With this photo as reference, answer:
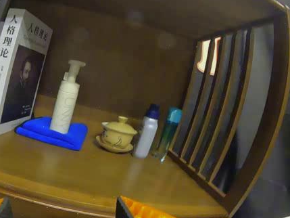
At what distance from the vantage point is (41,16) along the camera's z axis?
487 millimetres

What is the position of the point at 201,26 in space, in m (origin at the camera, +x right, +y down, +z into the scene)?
(0.150, -0.213, 0.483)

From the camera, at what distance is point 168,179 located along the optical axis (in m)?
0.395

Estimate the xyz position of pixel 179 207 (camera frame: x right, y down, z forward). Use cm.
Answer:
(6.2, 15.9, 29.4)

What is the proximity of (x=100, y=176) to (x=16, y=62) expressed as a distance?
265 mm

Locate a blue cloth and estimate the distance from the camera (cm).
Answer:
(50, 136), 39.7 cm

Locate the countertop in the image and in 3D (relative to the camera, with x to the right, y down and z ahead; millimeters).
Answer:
(57, 170), at (-123, 106, 298)

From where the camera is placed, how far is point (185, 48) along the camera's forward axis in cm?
60.5

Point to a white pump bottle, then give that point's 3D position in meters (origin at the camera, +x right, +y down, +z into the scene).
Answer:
[66, 99], at (-0.162, -0.024, 0.440)

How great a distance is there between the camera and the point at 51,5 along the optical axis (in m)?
0.489

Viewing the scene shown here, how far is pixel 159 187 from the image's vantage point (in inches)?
13.87

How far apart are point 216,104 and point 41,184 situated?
382mm

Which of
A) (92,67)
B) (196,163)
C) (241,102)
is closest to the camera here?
(241,102)

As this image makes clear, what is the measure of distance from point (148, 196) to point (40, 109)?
383 millimetres

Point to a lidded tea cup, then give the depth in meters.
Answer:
(117,134), 0.456 meters

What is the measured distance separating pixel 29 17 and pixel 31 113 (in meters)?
0.265

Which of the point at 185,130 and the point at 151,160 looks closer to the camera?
the point at 151,160

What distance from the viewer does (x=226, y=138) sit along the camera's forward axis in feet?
1.263

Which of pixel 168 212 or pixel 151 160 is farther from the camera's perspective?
pixel 151 160

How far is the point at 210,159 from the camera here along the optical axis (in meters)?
0.423

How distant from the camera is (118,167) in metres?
0.392
